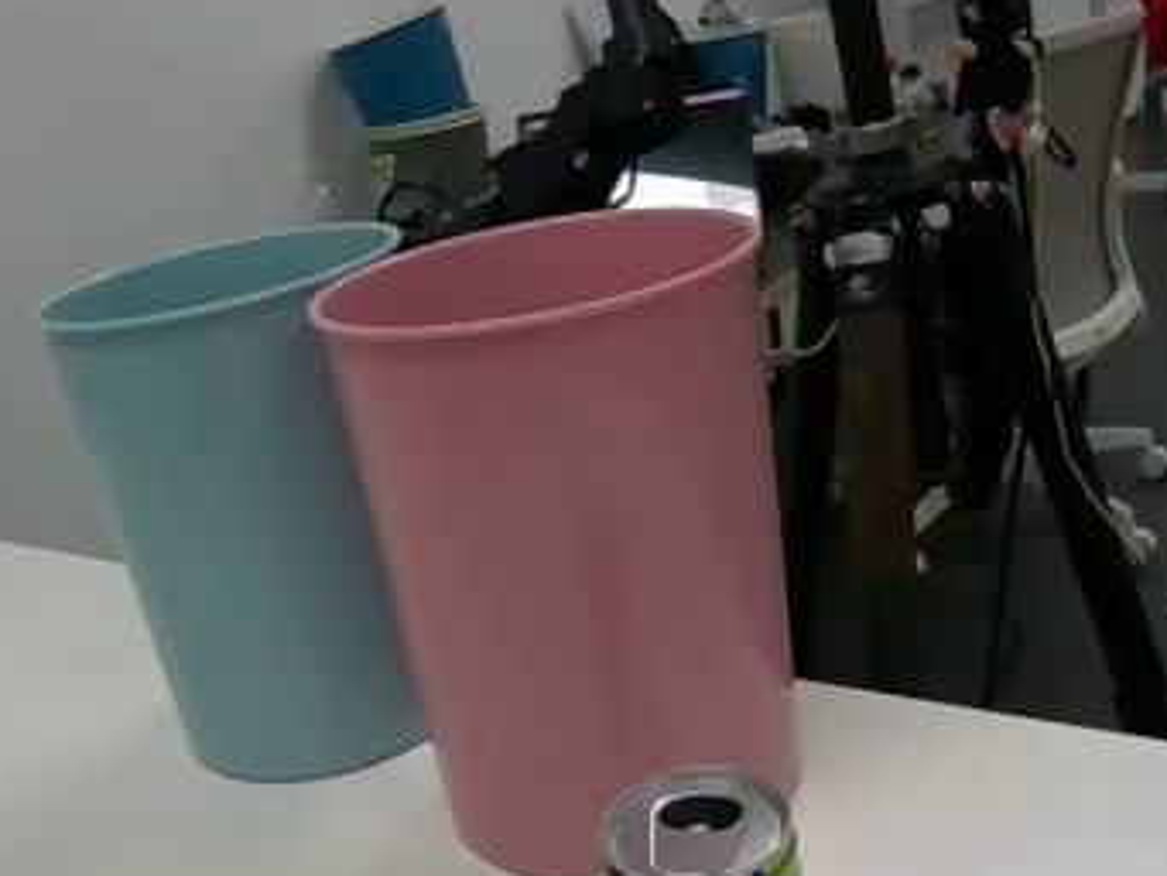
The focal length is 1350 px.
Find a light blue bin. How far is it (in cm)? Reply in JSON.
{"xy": [241, 514], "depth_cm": 55.7}
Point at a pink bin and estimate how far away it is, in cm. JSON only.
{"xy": [576, 514], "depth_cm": 44.1}
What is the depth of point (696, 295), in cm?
42.5
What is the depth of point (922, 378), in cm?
91.8
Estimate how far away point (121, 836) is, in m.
0.601
